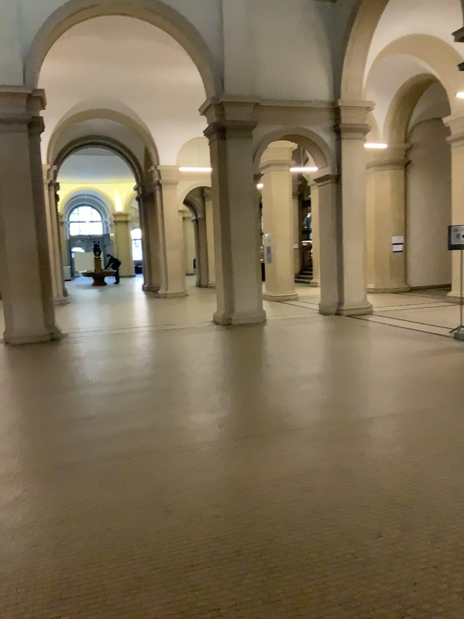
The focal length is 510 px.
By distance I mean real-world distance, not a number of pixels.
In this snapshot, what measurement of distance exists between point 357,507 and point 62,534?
169 cm

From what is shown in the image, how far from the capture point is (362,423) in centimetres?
440

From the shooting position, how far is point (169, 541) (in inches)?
108

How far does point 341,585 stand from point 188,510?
1.04 m

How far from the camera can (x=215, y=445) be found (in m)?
4.07

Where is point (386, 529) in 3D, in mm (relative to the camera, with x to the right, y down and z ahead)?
(843, 1228, 2779)

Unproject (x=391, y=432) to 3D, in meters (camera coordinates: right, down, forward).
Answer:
(1.30, 1.05, 4.15)

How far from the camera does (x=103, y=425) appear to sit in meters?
4.58

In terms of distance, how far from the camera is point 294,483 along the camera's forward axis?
132 inches

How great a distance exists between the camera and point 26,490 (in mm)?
3398

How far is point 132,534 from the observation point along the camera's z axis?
2826mm

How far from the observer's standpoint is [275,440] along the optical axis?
163 inches

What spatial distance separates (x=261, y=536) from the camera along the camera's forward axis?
276 cm

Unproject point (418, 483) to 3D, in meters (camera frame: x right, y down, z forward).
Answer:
(1.20, 1.16, 3.29)

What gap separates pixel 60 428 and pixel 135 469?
122cm
